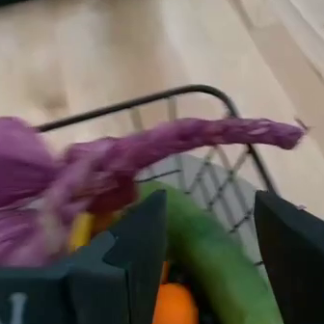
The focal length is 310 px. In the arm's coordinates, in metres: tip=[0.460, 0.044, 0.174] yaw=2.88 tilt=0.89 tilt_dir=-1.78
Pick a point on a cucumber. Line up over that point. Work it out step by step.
Cucumber: at (213, 258)
Spot straight below the gripper: (211, 264)
Error right in the picture ~ 0.002 m
Error up in the picture ~ 0.003 m
Picture right, in the arm's axes = (cos(yaw), sin(yaw)) = (cos(2.88), sin(2.88)) = (-0.966, 0.259)
Picture up, in the arm's axes = (-sin(yaw), cos(yaw)) = (-0.259, -0.966)
Move = error right * picture right + error up * picture up = 0.002 * (-0.966, 0.259) + 0.003 * (-0.259, -0.966) = (-0.003, -0.002) m
New position = tip + move = (0.460, 0.044) + (-0.003, -0.002) = (0.457, 0.042) m
Distance to move = sqrt((-0.003)**2 + (-0.002)**2) = 0.004 m
Lined up before moving (within 0.02 m)? 0.004 < 0.02, so yes
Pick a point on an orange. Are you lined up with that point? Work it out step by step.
Orange: at (175, 307)
Spot straight below the gripper: (211, 264)
Error right in the picture ~ -0.020 m
Error up in the picture ~ -0.025 m
Picture right, in the arm's axes = (cos(yaw), sin(yaw)) = (cos(2.88), sin(2.88)) = (-0.966, 0.259)
Picture up, in the arm's axes = (-sin(yaw), cos(yaw)) = (-0.259, -0.966)
Move = error right * picture right + error up * picture up = -0.020 * (-0.966, 0.259) + (-0.025) * (-0.259, -0.966) = (0.026, 0.019) m
New position = tip + move = (0.460, 0.044) + (0.026, 0.019) = (0.486, 0.063) m
Distance to move = sqrt(0.026**2 + 0.019**2) = 0.032 m
Lined up (within 0.02 m)? 0.032 >= 0.02, so no
